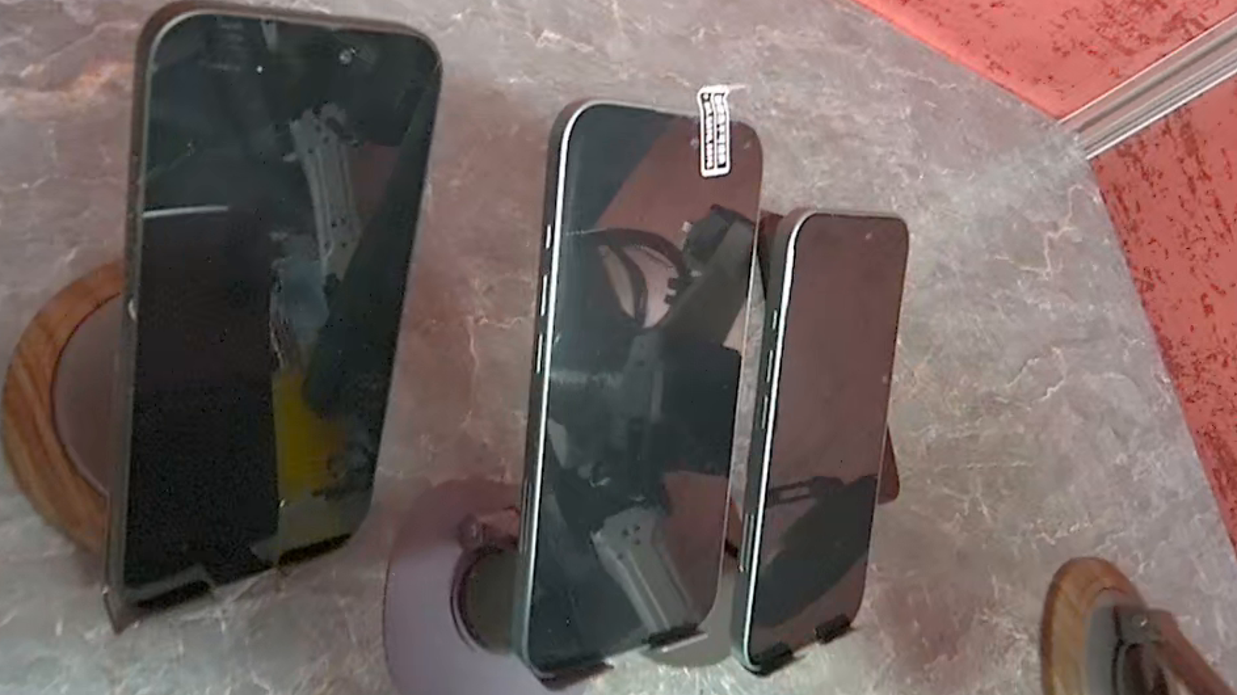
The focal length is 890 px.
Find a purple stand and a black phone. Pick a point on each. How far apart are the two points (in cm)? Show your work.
Purple stand: at (468, 689), depth ≈ 29.5 cm
Black phone: at (285, 109), depth ≈ 20.0 cm
Gap across the image ≈ 16.7 cm
Depth gap = 29.5 - 20.0 = 9.5 cm
Distance = sqrt(gap across the image^2 + depth gap^2) = sqrt(16.7^2 + 9.5^2) = 19.2 cm
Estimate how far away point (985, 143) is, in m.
0.720
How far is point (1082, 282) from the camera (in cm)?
72.4
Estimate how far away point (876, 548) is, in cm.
44.3
